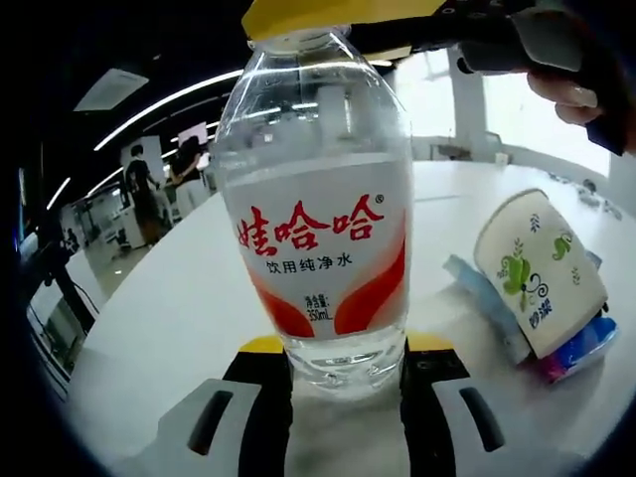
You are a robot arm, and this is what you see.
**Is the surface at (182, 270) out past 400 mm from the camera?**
nope

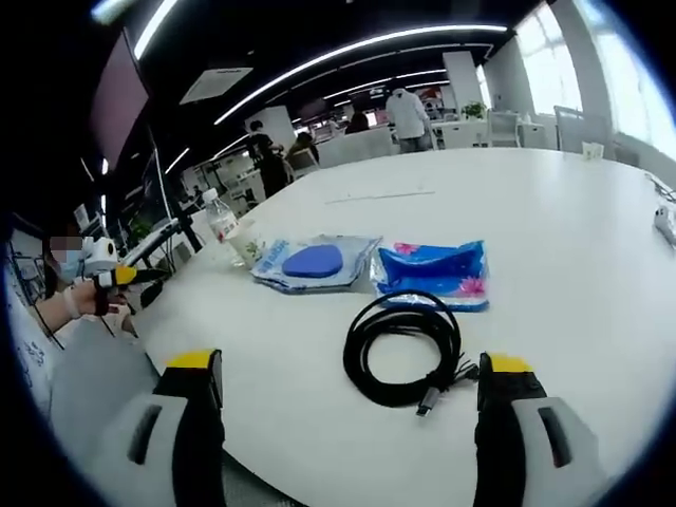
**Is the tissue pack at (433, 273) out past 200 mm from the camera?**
yep

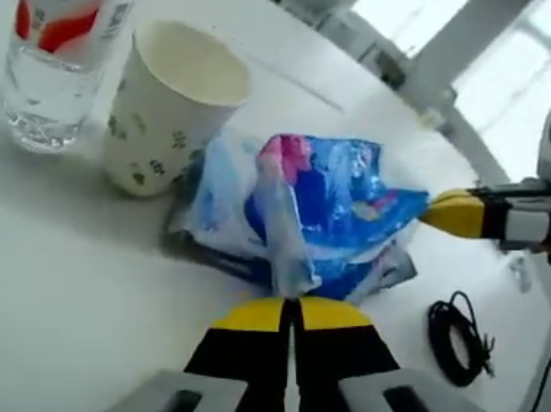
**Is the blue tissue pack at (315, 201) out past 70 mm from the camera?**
yep

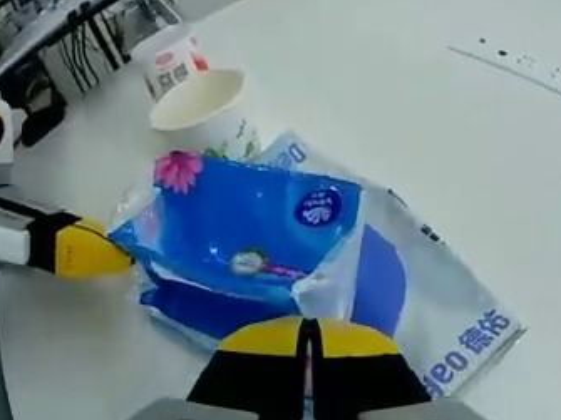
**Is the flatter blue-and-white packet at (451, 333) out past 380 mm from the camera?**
nope

